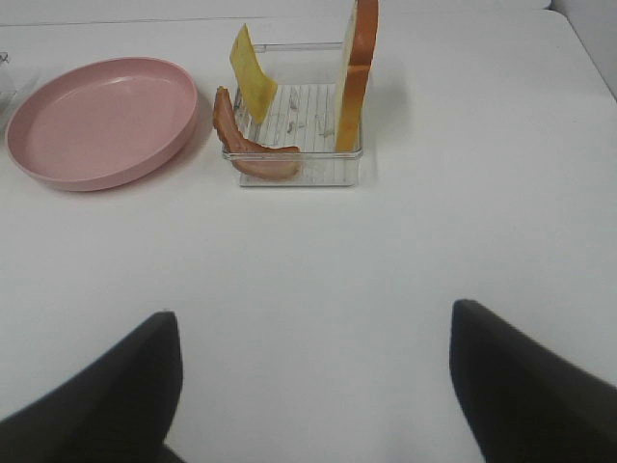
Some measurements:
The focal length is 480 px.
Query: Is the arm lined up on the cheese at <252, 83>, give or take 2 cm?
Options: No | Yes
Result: No
